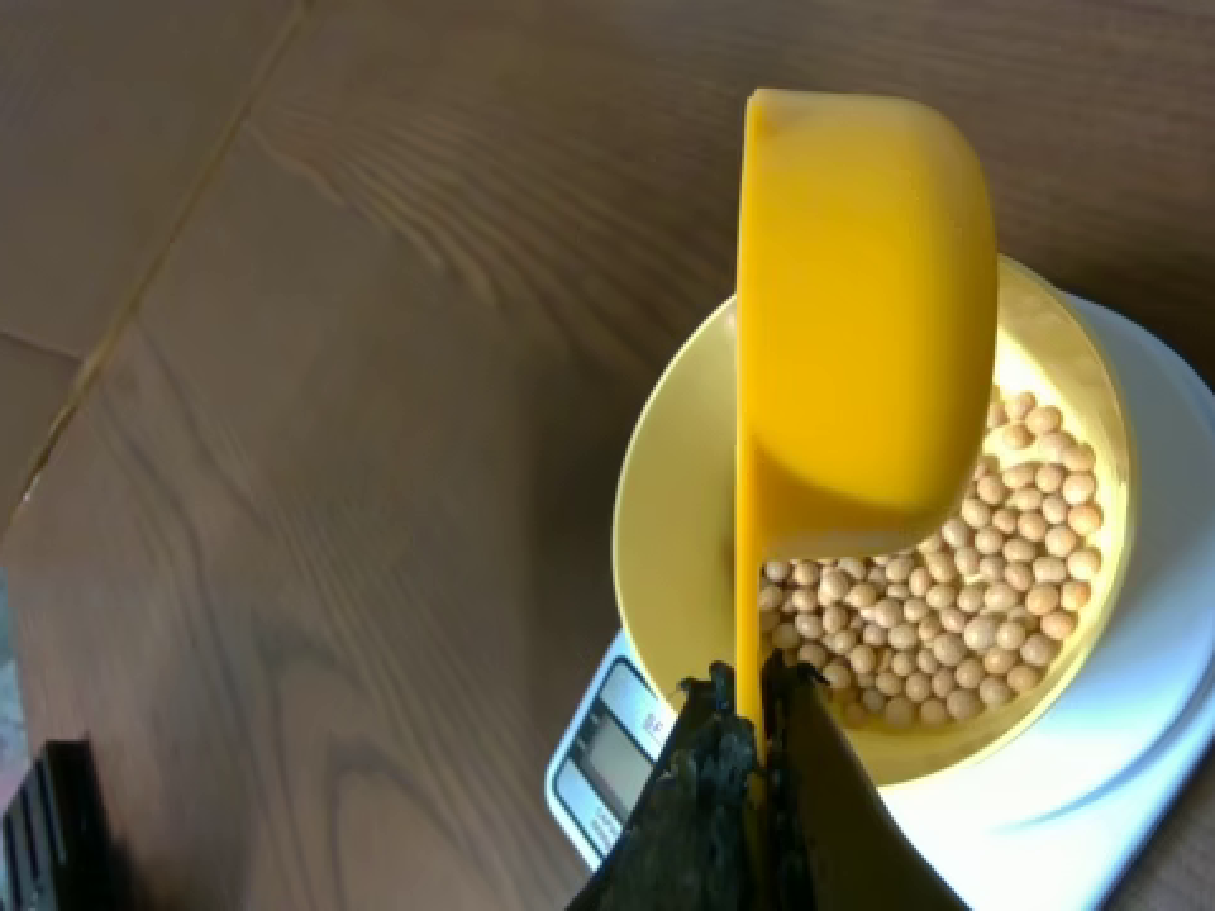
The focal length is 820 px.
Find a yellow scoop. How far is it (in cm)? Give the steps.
Location: (869, 229)
Edge pixels: (741, 409), (984, 412)
Apparent span = √((984 - 741)² + (412 - 409)²) = 243 px
True span ≈ 2.9 cm
Depth = focal length · true span / apparent span = 820 · 2.9 / 243 = 9.8 cm
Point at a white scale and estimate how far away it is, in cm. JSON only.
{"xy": [1031, 823], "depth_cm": 18.5}
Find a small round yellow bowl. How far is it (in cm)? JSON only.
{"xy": [672, 509], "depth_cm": 21.0}
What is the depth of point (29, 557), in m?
0.701
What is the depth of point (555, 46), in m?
0.462
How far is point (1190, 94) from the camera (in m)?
0.243
